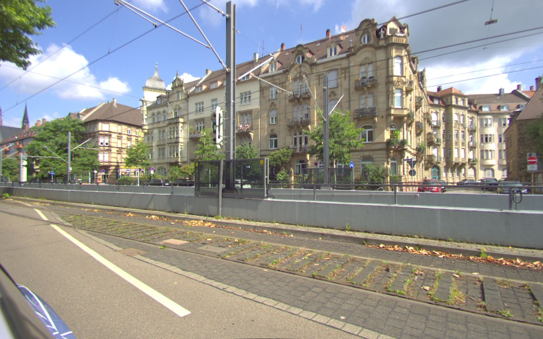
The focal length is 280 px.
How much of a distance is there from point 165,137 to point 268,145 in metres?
24.2

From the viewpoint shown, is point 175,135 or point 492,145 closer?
point 175,135

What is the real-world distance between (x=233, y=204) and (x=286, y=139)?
3081 cm

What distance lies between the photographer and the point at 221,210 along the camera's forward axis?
9.07m

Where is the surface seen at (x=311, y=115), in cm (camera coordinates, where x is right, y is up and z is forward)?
(585, 679, 3704)

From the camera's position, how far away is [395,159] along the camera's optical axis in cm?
3262

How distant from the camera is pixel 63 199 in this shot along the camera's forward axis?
16.3m

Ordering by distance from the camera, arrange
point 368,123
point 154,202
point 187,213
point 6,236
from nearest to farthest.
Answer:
point 6,236, point 187,213, point 154,202, point 368,123

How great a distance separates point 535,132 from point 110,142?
80.8 metres

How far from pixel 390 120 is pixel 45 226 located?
3123 centimetres

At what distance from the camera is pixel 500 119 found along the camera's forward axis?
63.9 meters

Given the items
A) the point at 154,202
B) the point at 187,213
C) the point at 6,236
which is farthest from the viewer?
the point at 154,202

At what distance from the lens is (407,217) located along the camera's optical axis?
19.8ft

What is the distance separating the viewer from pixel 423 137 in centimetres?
4941

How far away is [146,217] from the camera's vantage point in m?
10.5

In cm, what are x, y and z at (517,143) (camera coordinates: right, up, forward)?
(3490, 343, 3930)

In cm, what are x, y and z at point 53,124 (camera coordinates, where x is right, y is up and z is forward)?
(-5234, 1057, 6919)

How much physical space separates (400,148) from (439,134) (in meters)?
35.7

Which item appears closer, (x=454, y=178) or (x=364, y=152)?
(x=364, y=152)

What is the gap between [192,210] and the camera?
9.96 m

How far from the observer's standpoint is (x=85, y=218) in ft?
34.8

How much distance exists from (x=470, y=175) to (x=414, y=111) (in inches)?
1416

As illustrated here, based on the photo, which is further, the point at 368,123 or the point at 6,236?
the point at 368,123
